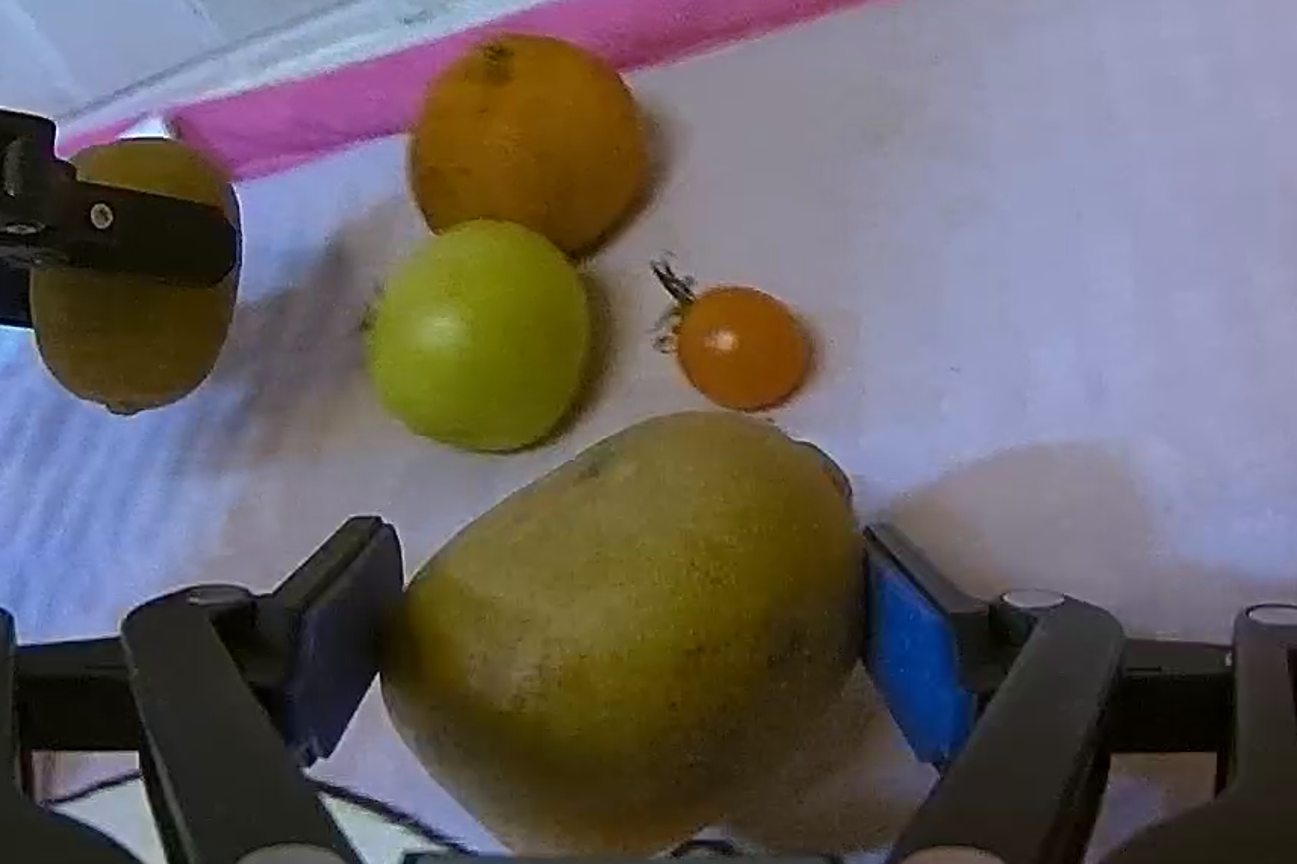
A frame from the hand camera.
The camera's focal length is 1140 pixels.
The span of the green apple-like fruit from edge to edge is 0.049m.
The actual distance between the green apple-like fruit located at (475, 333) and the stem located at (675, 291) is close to 0.041m.
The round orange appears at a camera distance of 0.253m.
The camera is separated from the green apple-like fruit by 0.225m.
